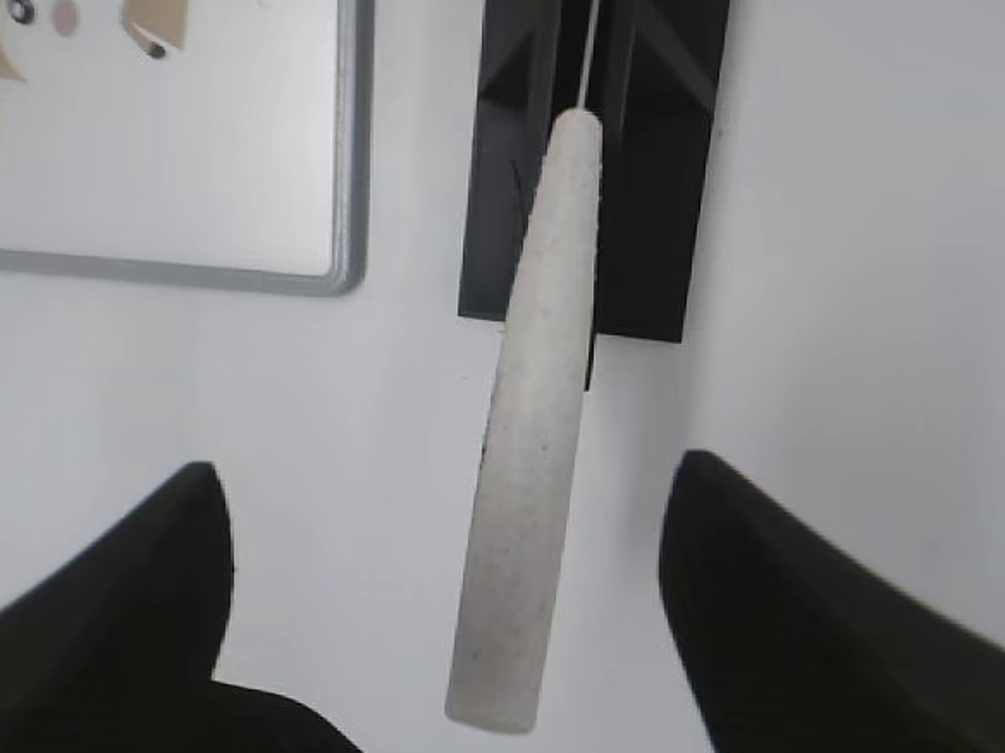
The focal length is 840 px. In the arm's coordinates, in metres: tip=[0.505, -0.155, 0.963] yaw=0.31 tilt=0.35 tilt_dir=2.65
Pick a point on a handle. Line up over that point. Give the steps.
Handle: at (532, 451)
Where the gripper would land: (502, 435)
Error right in the picture ≈ 0.006 m
Error up in the picture ≈ -0.003 m
Picture right, in the arm's axes = (cos(yaw), sin(yaw)) = (cos(0.31), sin(0.31)) = (0.952, 0.305)
Picture up, in the arm's axes = (-sin(yaw), cos(yaw)) = (-0.305, 0.952)
Move = error right × picture right + error up × picture up = 0.006 × (0.952, 0.305) + (-0.003) × (-0.305, 0.952) = (0.007, -0.001) m
Target = tip + move = (0.505, -0.155) + (0.007, -0.001) = (0.512, -0.156) m
Distance to move = √(0.007² + (-0.001)²) = 0.007 m
Already lined up (within 0.02 m)? 0.007 < 0.02, so yes
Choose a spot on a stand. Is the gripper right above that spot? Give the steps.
Stand: at (661, 174)
Where the gripper would land: (502, 435)
Error right in the picture ≈ 0.031 m
Error up in the picture ≈ 0.053 m
Picture right, in the arm's axes = (cos(yaw), sin(yaw)) = (cos(0.31), sin(0.31)) = (0.952, 0.305)
Picture up, in the arm's axes = (-sin(yaw), cos(yaw)) = (-0.305, 0.952)
Move = error right × picture right + error up × picture up = 0.031 × (0.952, 0.305) + 0.053 × (-0.305, 0.952) = (0.013, 0.060) m
Target = tip + move = (0.505, -0.155) + (0.013, 0.060) = (0.518, -0.095) m
Distance to move = √(0.013² + 0.060²) = 0.061 m
Lined up (within 0.02 m)? 0.061 ≥ 0.02, so no
